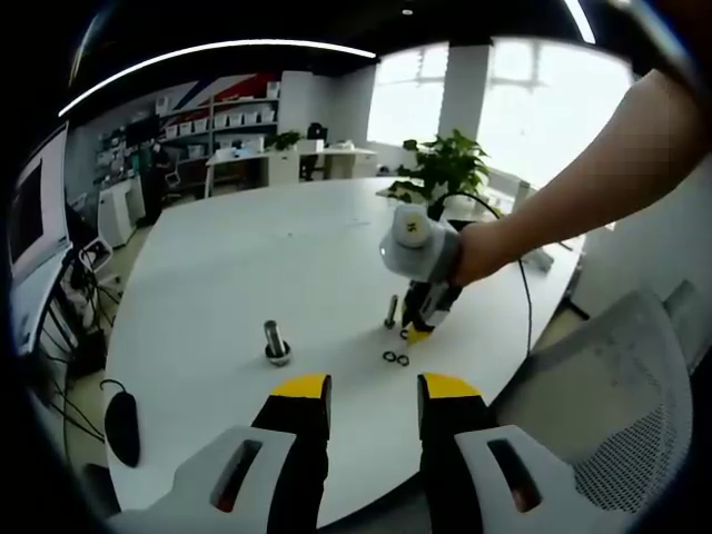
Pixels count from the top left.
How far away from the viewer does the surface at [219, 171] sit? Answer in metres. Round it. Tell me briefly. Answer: I'd say 3.6 meters.
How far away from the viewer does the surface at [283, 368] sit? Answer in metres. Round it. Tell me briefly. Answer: I'd say 0.3 meters.
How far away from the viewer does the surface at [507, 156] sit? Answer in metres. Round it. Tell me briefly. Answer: I'd say 2.1 meters.
